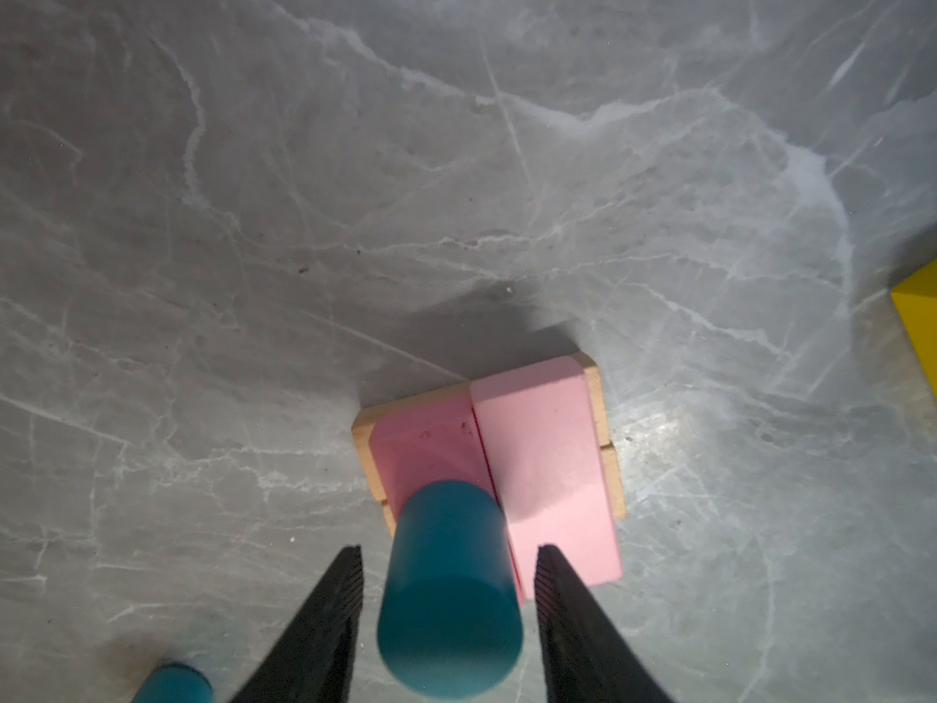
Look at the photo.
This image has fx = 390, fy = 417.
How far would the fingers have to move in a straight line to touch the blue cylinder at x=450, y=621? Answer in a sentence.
The Euclidean distance from the gripper fingertips to the blue cylinder at x=450, y=621 is 1.6 centimeters.
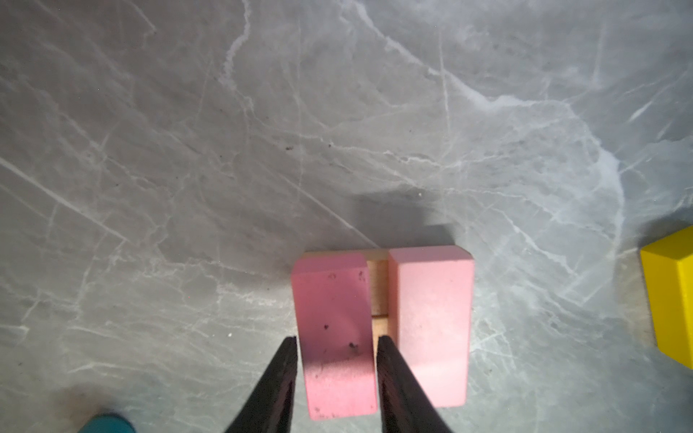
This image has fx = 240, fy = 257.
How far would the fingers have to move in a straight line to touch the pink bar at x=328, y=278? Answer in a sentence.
The Euclidean distance from the gripper fingertips to the pink bar at x=328, y=278 is 2.9 centimeters.
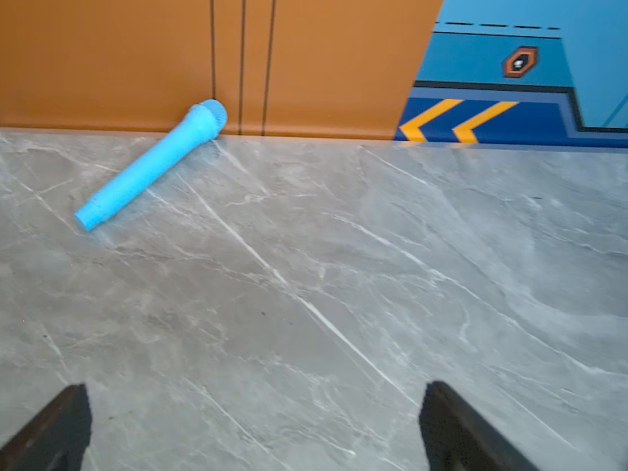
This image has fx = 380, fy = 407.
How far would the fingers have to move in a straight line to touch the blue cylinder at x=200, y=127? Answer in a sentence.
The Euclidean distance from the gripper fingertips to the blue cylinder at x=200, y=127 is 43.1 centimeters.
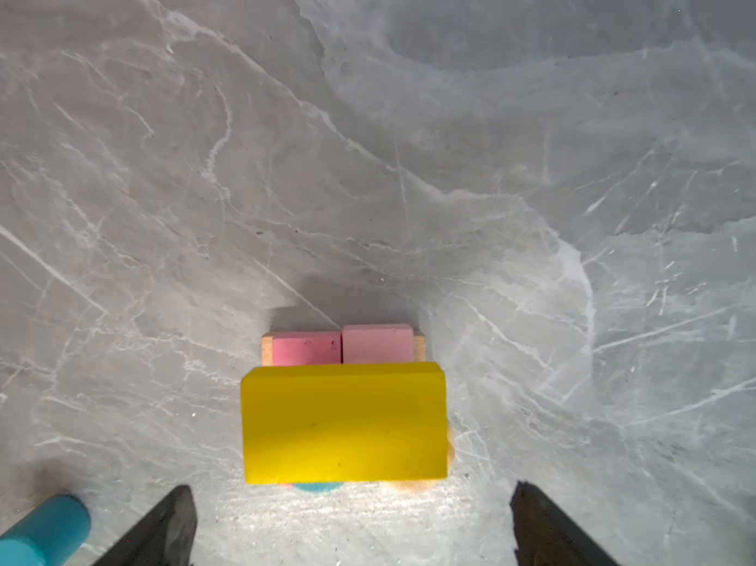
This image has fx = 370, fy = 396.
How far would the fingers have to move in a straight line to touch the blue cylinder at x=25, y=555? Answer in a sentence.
The Euclidean distance from the gripper fingertips to the blue cylinder at x=25, y=555 is 17.1 centimeters.
